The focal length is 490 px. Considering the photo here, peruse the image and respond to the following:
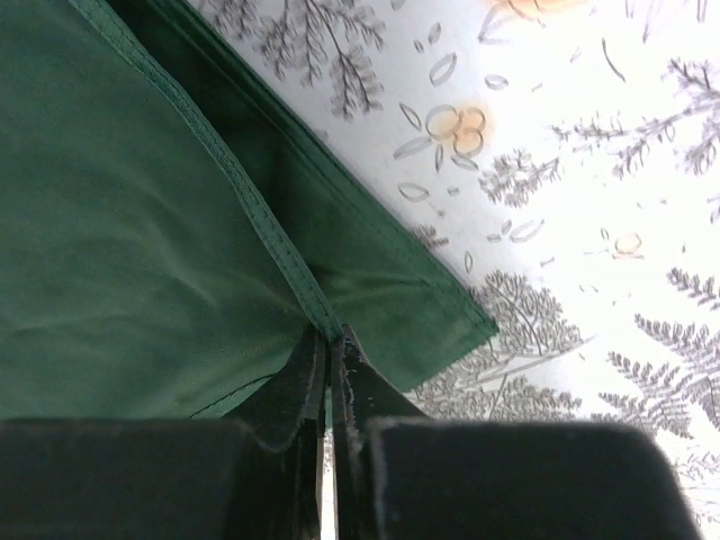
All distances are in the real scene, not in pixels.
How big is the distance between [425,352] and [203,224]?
94 mm

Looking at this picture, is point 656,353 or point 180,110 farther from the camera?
point 656,353

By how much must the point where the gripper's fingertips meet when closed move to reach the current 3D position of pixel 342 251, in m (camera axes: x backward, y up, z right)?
(-0.016, 0.026, 0.003)

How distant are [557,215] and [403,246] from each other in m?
0.05

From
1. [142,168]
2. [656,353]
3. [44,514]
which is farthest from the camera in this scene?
[656,353]

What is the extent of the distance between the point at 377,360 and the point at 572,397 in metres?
0.08

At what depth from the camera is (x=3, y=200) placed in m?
0.16

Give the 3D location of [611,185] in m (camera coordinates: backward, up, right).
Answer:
(-0.149, 0.025, 0.075)

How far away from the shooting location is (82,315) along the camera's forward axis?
18.2 centimetres

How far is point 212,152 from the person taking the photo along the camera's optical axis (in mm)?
146

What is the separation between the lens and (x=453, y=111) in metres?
0.14

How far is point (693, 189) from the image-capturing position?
149 mm

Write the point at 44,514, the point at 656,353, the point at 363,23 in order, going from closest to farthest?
the point at 44,514, the point at 363,23, the point at 656,353

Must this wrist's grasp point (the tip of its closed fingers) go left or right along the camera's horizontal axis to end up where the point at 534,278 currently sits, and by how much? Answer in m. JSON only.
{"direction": "right", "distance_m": 0.068}

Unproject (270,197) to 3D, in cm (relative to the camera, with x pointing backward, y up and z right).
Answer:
(-15.6, 2.3, -2.9)

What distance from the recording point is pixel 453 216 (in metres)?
0.16

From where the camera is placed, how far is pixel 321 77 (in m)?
0.14

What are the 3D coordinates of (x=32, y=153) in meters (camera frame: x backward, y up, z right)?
(-0.152, 0.038, -0.107)

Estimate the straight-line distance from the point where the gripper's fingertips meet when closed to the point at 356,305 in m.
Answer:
0.03

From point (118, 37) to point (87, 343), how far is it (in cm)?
11.9

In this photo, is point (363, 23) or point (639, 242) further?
point (639, 242)

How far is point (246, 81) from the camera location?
0.14m

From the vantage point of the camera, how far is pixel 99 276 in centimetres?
17.3

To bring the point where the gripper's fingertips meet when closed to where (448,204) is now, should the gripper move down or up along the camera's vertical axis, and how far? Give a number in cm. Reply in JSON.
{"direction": "up", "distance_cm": 4.1}

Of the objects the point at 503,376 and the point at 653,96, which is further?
the point at 503,376

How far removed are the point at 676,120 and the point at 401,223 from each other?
0.08 metres

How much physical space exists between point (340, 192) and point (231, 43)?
5.3 cm
